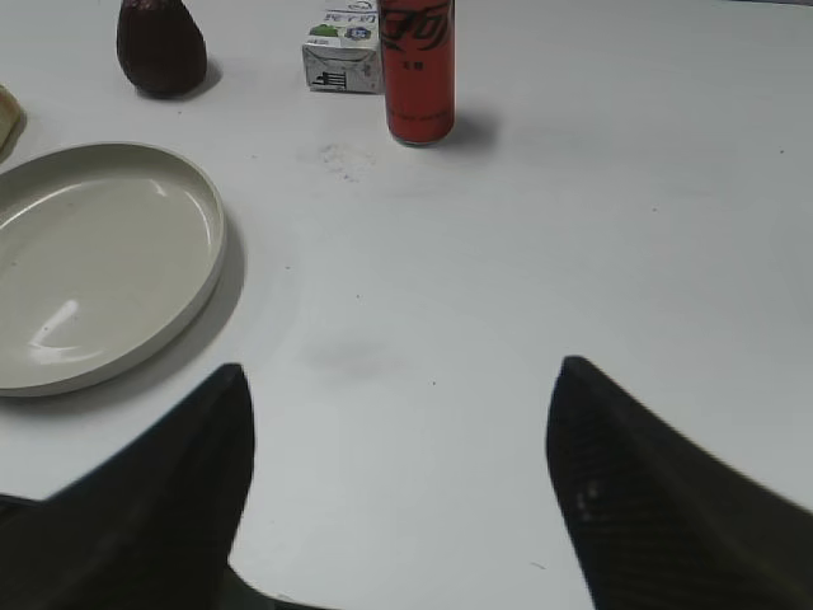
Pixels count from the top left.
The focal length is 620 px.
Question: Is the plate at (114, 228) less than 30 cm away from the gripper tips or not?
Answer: No

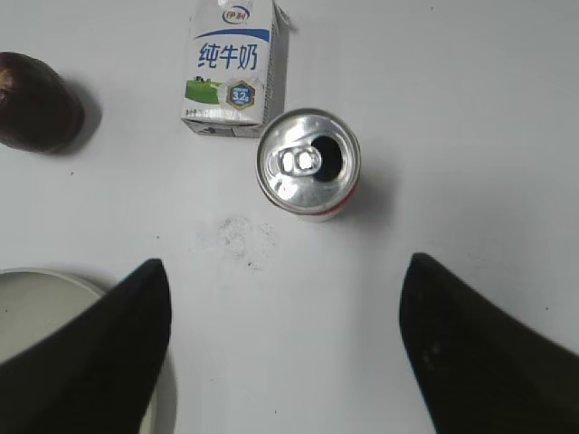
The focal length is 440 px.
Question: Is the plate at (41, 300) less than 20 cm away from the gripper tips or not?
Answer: No

